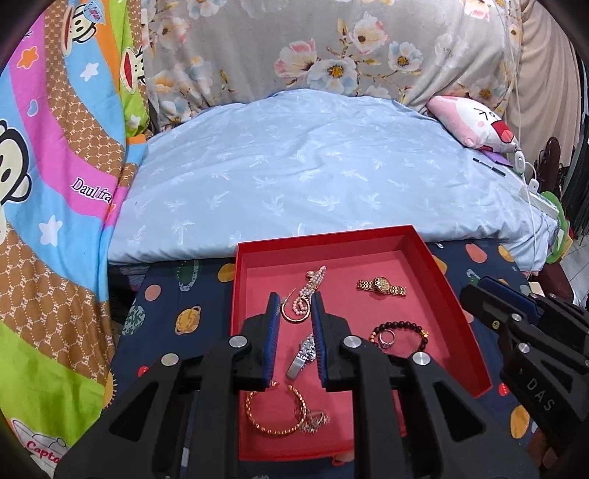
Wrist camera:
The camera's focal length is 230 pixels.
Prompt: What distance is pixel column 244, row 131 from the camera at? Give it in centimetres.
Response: 62.5 centimetres.

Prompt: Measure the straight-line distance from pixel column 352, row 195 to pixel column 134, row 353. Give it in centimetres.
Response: 40.6 centimetres.

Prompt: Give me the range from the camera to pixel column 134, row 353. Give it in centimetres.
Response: 21.0 centimetres.

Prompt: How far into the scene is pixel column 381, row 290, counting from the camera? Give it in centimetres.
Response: 25.9 centimetres.

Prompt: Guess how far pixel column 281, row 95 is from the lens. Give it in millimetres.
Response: 827 millimetres.

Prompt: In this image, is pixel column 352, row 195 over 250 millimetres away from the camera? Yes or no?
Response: Yes.

